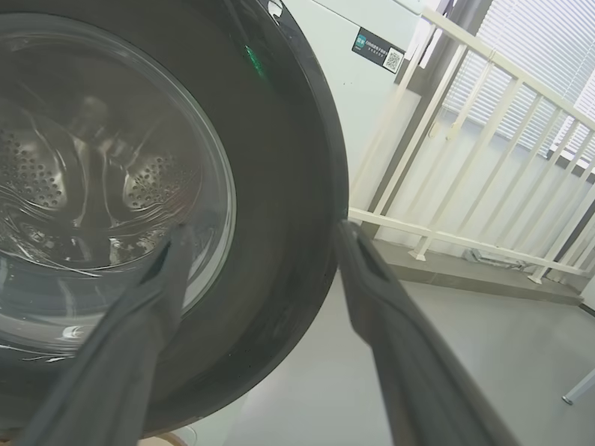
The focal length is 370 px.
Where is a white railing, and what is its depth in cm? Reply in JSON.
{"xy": [521, 228], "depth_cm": 196.5}
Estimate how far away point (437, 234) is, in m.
1.769
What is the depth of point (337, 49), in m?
0.376
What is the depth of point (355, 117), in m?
0.412
